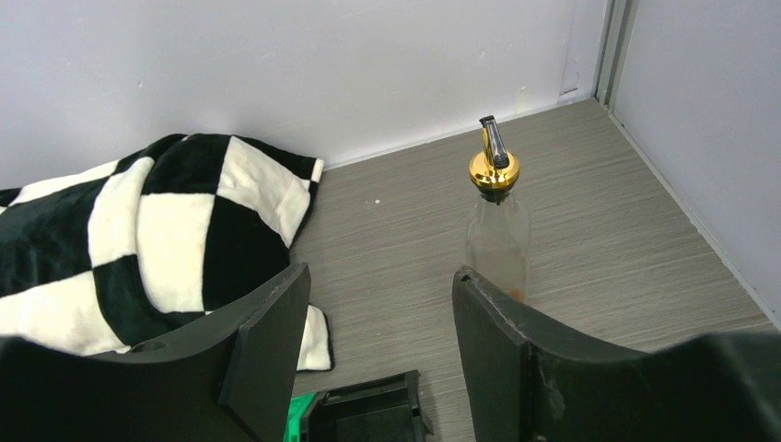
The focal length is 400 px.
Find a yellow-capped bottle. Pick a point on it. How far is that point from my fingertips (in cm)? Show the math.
Where the fingertips would meet: pixel (377, 274), depth ≈ 14.9 cm
Yellow-capped bottle: pixel (500, 223), depth ≈ 31.2 cm
Ahead = object depth − fingertip depth = 31.2 − 14.9 = 16.3 cm
Right of the fingertips ≈ 9.3 cm
Down from the fingertips ≈ -2.0 cm
Total distance = √(ahead² + right² + down²) = √(16.3² + 9.3² + (-2.0)²) = 18.9 cm
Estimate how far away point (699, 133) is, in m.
0.497
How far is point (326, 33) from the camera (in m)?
0.568
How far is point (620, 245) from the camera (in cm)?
50.0
